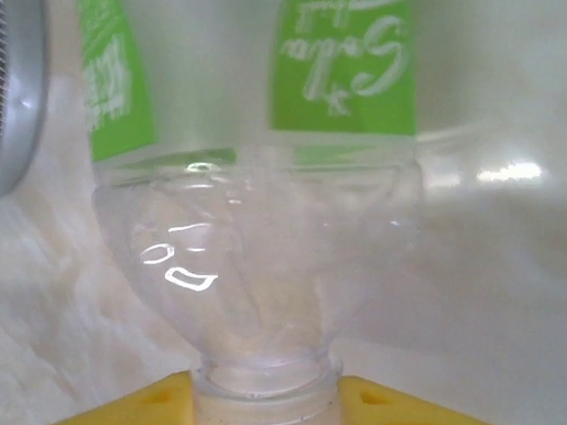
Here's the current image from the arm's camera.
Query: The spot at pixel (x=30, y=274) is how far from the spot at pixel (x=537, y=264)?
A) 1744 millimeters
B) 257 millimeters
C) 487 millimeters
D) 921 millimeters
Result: B)
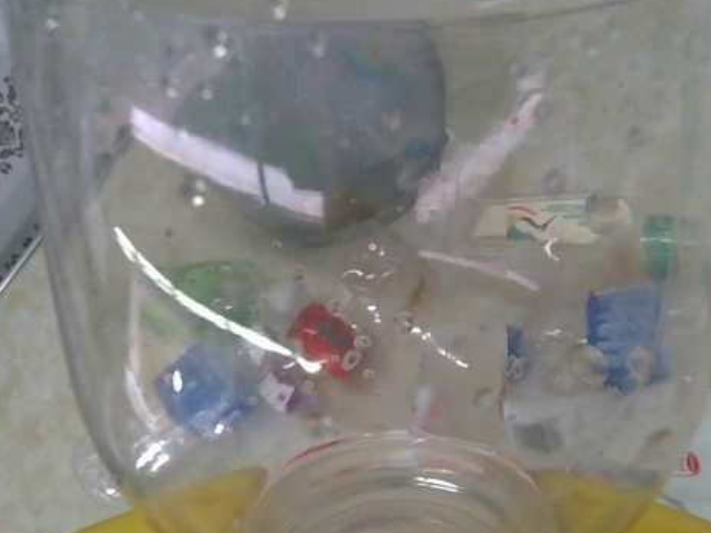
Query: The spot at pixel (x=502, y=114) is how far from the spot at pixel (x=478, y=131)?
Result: 14 millimeters.
